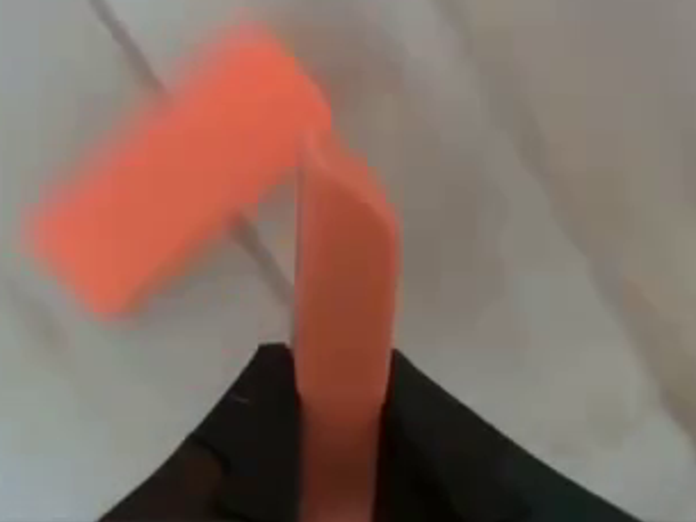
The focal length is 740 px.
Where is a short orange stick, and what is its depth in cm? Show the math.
Location: (345, 329)
Opposite edges: (294, 357), (388, 360)
Apparent size = √((388 − 294)² + (360 − 357)²) = 94 px
Real size ≈ 1.1 cm
Distance from the camera = focal length × real size / apparent size = 740 × 1.1 / 94 = 8.7 cm
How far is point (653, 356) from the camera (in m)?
0.118
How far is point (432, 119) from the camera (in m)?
0.112
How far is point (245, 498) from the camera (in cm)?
6.3
